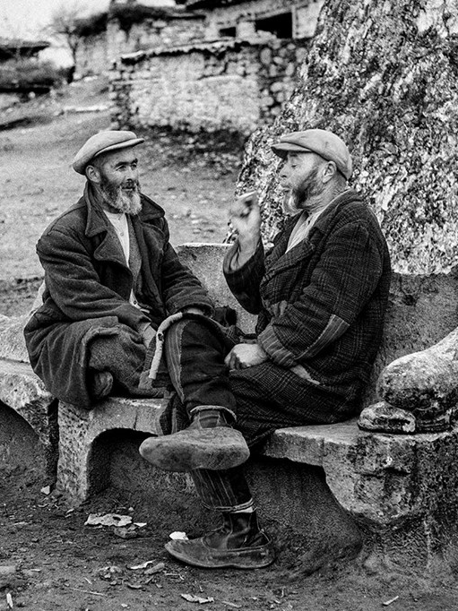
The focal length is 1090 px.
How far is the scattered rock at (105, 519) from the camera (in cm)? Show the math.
Endpoints: (86, 520), (132, 520)
Physical size ≈ 20.3 cm
Apparent size = 132 - 86 = 46 px
Distance = focal length * physical size / apparent size = 1090 * 20.3 / 46 = 481.0 cm
